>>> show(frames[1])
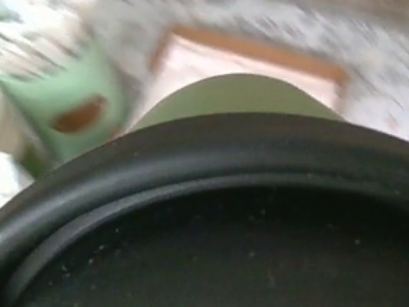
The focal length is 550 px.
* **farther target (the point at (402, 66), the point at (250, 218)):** the point at (402, 66)
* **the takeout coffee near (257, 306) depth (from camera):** 2 in
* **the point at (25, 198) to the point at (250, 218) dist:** 1 in
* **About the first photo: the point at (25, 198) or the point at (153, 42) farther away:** the point at (153, 42)
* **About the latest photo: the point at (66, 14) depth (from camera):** 17 in
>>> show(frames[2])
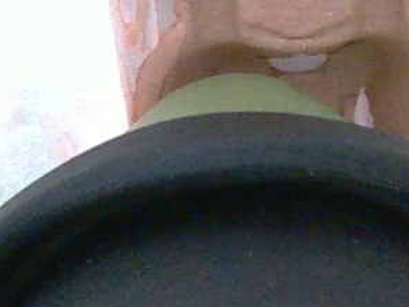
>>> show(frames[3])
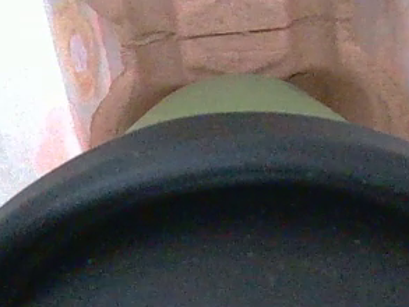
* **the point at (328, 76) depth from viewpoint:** 7 in
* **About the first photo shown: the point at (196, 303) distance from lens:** 2 in
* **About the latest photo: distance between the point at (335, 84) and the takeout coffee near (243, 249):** 5 in
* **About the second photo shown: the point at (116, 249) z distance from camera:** 3 in
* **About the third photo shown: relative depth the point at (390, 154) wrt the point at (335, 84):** -4 in
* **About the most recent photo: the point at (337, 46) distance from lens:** 6 in
